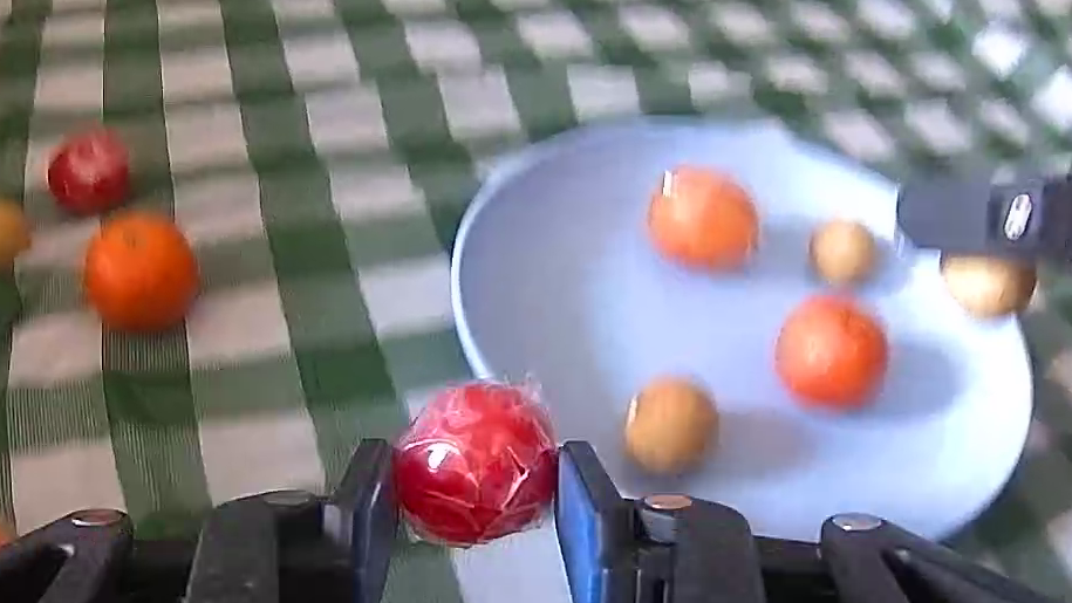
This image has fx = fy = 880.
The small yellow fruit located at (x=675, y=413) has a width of 1in.
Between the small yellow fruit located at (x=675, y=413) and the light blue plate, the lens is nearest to the small yellow fruit.
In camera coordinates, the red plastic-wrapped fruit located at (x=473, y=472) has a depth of 5in.
